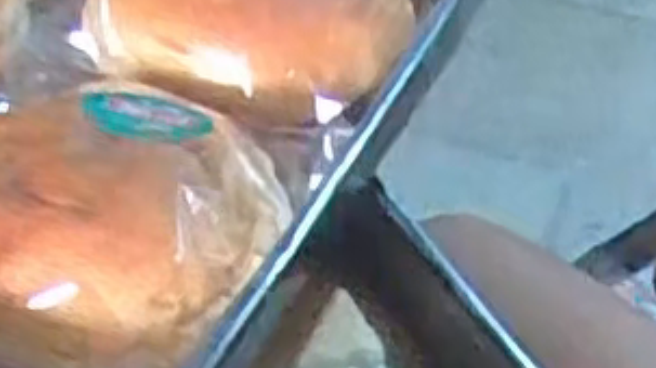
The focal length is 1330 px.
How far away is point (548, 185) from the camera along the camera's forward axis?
47.85 inches

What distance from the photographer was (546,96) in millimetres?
1332

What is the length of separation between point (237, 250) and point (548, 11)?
1.08m

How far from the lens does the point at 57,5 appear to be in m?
0.47

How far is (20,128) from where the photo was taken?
0.38m

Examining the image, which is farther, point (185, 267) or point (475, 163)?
point (475, 163)

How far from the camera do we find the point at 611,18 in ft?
4.59

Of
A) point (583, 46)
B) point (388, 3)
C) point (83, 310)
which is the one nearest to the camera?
point (83, 310)

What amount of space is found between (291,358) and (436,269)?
0.179 ft

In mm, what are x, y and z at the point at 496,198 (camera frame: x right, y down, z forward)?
(151, 12, 1200)

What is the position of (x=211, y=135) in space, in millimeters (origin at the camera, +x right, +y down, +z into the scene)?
(-34, -14, 385)

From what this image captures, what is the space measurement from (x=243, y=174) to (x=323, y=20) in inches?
2.71

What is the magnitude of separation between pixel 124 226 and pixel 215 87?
3.35 inches

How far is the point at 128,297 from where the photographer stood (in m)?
0.34

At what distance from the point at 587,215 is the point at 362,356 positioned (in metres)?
0.83

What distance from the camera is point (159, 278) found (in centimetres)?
34.3

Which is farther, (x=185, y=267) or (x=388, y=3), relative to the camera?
(x=388, y=3)

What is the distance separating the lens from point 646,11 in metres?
1.40

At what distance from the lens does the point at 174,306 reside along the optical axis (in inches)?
13.45

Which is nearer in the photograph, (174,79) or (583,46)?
(174,79)

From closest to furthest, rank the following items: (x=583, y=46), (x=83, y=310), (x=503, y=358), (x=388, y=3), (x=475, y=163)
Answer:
(x=83, y=310), (x=503, y=358), (x=388, y=3), (x=475, y=163), (x=583, y=46)

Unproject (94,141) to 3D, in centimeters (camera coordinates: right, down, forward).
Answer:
(-6.6, -1.2, 37.1)

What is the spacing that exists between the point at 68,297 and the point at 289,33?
4.80 inches
